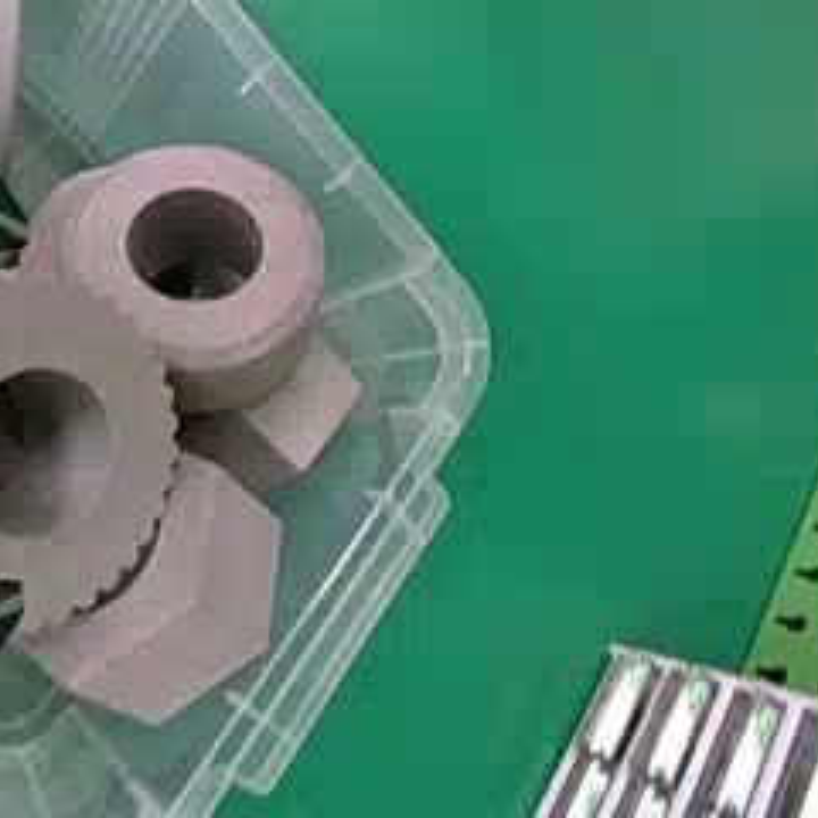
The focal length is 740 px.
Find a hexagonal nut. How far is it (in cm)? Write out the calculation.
Location: (144, 652)
Edge pixels: (99, 701), (260, 507)
Apparent span = sqrt((260 - 99)**2 + (701 - 507)**2) = 252 px
True span ~ 8.6 cm
Distance from the camera = focal length * true span / apparent span = 740 * 8.6 / 252 = 25.3 cm
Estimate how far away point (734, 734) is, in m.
0.436
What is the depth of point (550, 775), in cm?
50.8
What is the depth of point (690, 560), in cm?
59.6
